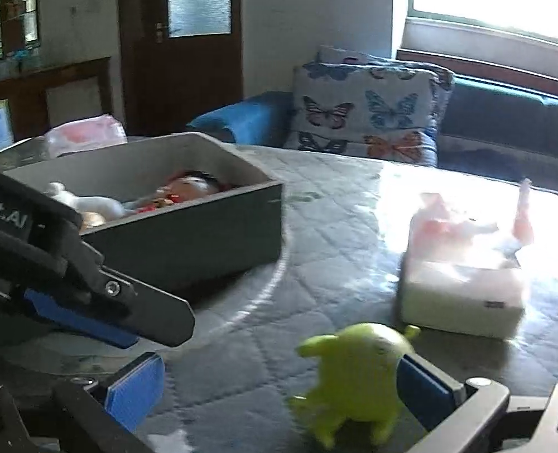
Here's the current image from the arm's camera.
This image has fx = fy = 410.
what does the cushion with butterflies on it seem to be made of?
soft printed fabric
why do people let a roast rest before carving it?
so it keeps its juices
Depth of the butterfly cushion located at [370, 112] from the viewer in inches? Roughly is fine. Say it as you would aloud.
sixty-two inches
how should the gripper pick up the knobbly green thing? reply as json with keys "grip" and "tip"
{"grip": "gentle", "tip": "close around the round body rather than the little knobs"}
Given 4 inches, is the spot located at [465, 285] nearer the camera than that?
no
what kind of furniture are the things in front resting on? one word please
table
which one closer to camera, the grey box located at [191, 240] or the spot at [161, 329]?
the spot at [161, 329]
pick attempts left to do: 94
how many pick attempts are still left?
there are 94 pick attempts left.
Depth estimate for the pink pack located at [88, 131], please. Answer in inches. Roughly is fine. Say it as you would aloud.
twenty-three inches
